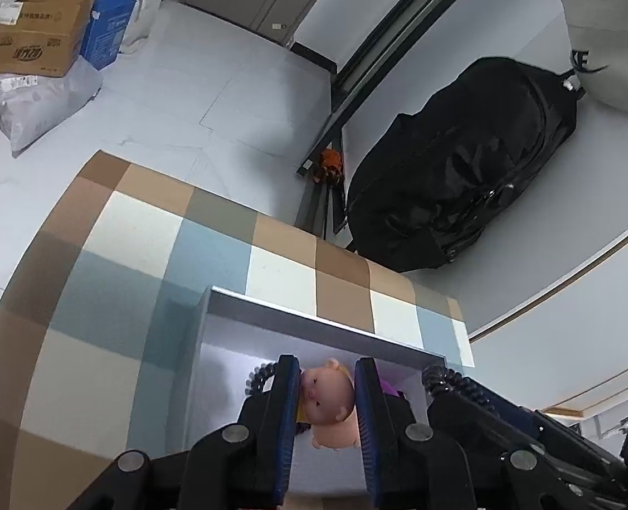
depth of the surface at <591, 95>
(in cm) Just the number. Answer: 35.7
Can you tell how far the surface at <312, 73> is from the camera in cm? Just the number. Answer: 196.7
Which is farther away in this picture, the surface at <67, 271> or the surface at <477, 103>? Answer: surface at <477, 103>
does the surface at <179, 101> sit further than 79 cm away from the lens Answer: yep
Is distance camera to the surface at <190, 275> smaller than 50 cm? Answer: yep
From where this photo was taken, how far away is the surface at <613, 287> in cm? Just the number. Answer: 39.2
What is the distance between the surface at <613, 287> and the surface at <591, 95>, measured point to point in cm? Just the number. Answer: 30.9
